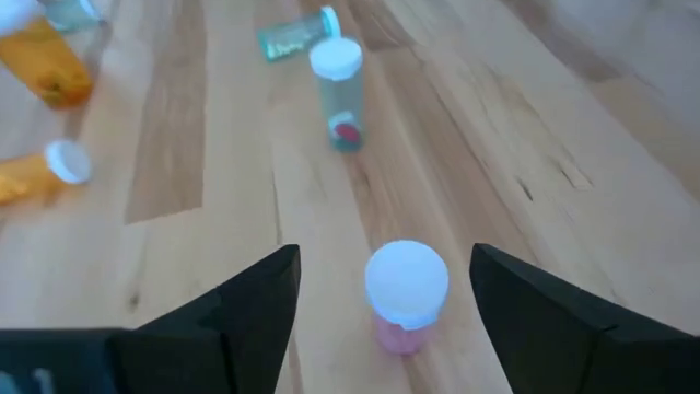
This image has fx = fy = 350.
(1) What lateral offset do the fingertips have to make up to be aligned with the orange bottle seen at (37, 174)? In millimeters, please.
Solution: 201 millimeters left
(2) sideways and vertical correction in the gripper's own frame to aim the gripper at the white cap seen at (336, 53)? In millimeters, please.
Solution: 20 millimeters left; 62 millimeters up
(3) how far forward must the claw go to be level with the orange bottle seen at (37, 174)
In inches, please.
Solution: 4.1 inches
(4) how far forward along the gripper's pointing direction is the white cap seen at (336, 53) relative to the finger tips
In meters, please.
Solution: 0.101 meters
